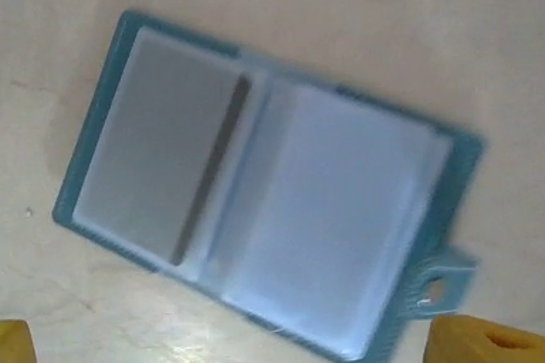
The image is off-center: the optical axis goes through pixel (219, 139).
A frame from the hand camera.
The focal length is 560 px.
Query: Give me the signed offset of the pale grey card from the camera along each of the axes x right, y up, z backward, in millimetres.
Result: (-24, -2, -241)
